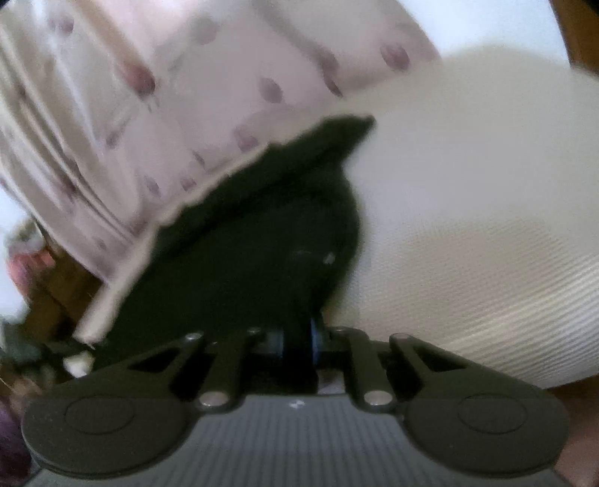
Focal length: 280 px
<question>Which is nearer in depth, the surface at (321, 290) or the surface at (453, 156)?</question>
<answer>the surface at (321, 290)</answer>
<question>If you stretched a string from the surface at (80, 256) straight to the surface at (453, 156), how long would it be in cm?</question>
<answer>145.0 centimeters</answer>
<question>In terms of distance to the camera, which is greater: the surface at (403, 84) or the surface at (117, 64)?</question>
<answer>the surface at (117, 64)</answer>
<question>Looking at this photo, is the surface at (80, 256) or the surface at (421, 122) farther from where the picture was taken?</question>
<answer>the surface at (80, 256)</answer>
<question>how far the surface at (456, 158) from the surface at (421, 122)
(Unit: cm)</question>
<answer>10.7 centimeters</answer>
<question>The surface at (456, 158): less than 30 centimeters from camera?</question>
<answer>yes</answer>
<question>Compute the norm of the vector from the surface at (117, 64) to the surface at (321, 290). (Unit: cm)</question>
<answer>76.4 centimeters</answer>
